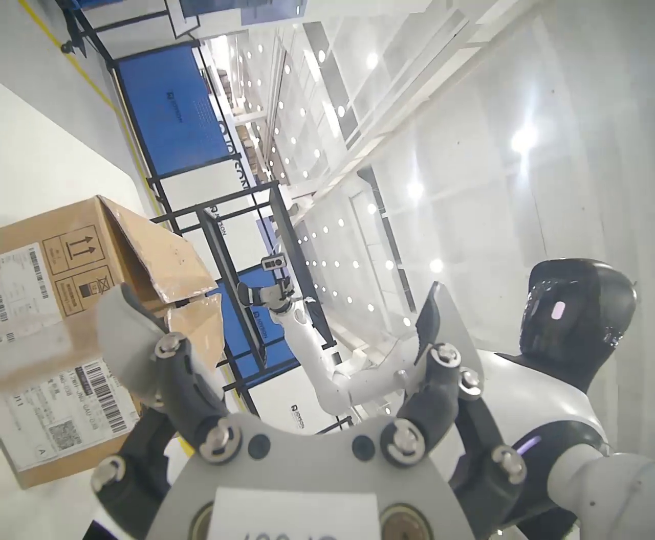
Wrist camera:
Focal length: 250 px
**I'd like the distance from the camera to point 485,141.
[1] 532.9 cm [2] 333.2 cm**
2

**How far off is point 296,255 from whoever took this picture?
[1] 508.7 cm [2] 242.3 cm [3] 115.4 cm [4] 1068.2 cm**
3

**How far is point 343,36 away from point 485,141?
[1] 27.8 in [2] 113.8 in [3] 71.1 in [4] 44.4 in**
2

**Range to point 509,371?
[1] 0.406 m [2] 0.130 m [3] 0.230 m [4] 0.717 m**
1

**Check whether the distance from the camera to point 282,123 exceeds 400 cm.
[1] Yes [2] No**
1

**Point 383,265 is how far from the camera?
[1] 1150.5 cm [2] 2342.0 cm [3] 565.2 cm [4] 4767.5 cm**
3

